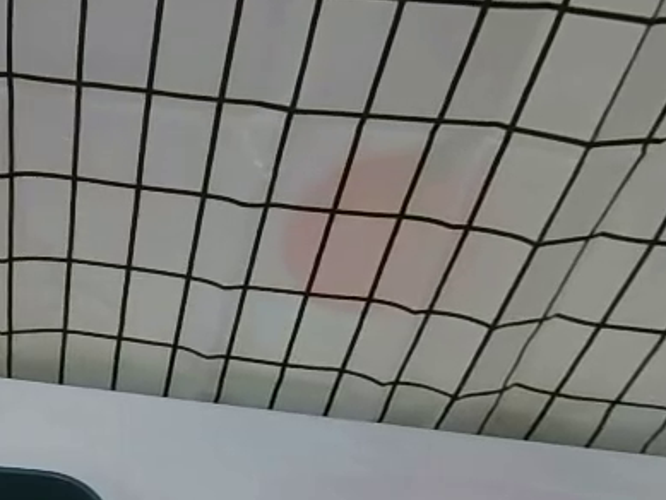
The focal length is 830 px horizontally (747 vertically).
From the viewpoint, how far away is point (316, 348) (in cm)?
76.8

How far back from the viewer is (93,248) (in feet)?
2.286

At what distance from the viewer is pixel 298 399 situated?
0.796m

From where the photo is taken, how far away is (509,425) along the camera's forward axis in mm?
833

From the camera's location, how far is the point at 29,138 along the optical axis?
0.630 metres

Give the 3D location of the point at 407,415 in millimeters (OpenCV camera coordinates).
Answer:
(70, 169, 806)

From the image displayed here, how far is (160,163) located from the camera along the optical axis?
2.162 ft

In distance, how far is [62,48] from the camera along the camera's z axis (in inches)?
23.61

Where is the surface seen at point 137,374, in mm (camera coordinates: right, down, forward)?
(-177, 126, 769)

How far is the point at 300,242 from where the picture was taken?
70.9 centimetres

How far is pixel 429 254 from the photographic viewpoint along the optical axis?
0.719 metres
